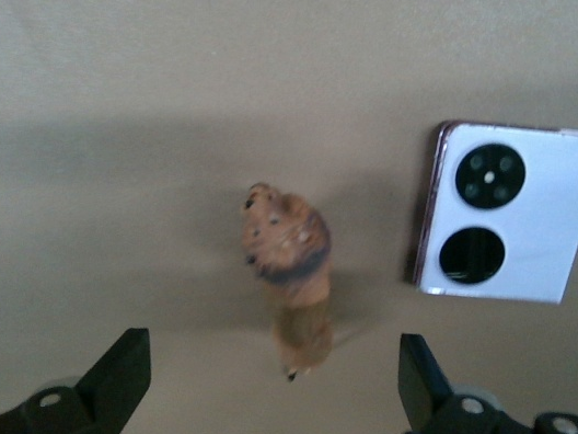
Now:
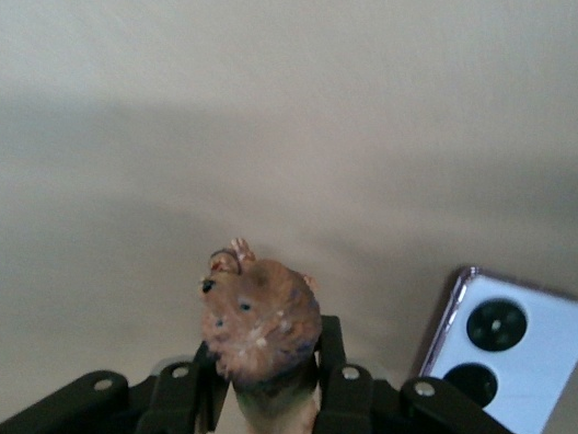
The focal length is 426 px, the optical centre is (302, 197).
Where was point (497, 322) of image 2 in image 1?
[490, 173]
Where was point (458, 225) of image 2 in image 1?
[425, 71]
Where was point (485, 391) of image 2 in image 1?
[490, 259]
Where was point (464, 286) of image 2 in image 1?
[446, 138]
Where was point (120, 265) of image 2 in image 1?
[68, 195]
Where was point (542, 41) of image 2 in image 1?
out of view
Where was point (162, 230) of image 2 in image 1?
[101, 146]
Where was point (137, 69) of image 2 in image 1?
out of view
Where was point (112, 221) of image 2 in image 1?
[45, 147]
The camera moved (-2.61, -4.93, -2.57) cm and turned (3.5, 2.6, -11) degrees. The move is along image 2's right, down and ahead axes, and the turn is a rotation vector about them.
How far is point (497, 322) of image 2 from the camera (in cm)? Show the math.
In image 1: (490, 173)
Lens distortion: small
With the camera's turn undone = (490, 173) rotated by (-3.5, -2.6, 11) degrees = (466, 233)
Shift in y = 233 − 322 = -89 px
Pixels from centre = 233 − 197 = 36 px
Depth = (focal length × move down − pixels from centre × move ahead) ÷ shift = (426 × (-4.93) − 36 × (-2.57)) ÷ (-89) = (-2100.18 − (-92.52)) ÷ (-89) = -2007.66 ÷ (-89) = 22.6 cm
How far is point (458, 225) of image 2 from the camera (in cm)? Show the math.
In image 1: (425, 71)
Lens distortion: small
With the camera's turn undone = (425, 71) rotated by (-3.5, -2.6, 11) degrees = (421, 123)
Shift in y = 123 − 225 = -102 px
Pixels from centre = 123 − 197 = -74 px
Depth = (focal length × move down − pixels from centre × move ahead) ÷ shift = (426 × (-4.93) − (-74) × (-2.57)) ÷ (-102) = (-2100.18 − 190.18) ÷ (-102) = -2290.36 ÷ (-102) = 22.5 cm
